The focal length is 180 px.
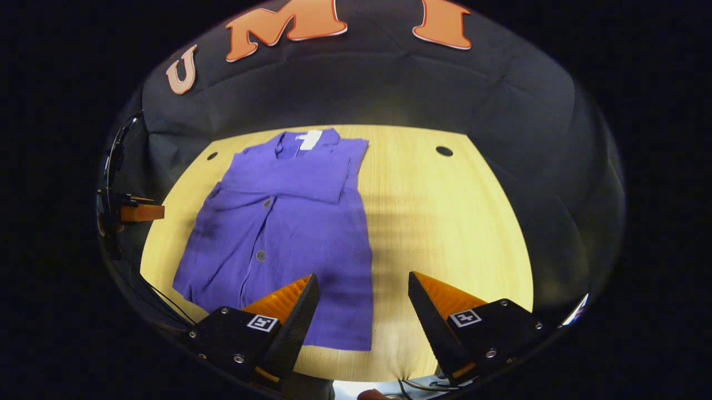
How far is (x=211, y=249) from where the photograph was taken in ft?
0.86

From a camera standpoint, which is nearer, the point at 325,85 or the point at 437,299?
the point at 437,299

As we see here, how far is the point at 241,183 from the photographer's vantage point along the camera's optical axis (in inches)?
14.64

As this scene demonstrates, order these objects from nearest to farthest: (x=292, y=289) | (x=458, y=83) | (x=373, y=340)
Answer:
(x=292, y=289)
(x=373, y=340)
(x=458, y=83)

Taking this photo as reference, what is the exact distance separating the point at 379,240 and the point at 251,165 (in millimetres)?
408

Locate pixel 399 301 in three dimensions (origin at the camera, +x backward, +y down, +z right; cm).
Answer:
(-22.6, 16.3, 6.2)

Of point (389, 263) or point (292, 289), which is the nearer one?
point (292, 289)

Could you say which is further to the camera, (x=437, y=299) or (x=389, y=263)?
(x=389, y=263)

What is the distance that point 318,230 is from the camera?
299 millimetres

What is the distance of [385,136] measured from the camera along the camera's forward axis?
52.9cm

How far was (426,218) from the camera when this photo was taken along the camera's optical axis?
1.054 ft

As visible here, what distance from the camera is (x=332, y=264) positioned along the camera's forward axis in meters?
0.26

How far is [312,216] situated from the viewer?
31.8 cm

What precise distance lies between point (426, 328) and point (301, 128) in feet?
2.32

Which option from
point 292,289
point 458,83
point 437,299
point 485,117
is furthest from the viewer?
point 485,117

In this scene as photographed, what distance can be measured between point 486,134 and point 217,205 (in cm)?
89.6

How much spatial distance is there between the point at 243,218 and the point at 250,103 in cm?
47.2

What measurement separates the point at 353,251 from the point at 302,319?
0.612 ft

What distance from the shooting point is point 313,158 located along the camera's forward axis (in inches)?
17.59

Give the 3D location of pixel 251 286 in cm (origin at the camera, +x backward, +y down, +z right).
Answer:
(-22.5, 15.1, -17.4)

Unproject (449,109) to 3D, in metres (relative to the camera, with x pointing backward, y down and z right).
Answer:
(-0.452, -0.355, 0.300)

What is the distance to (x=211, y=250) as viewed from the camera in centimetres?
26.0

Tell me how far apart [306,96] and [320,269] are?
21.50 inches
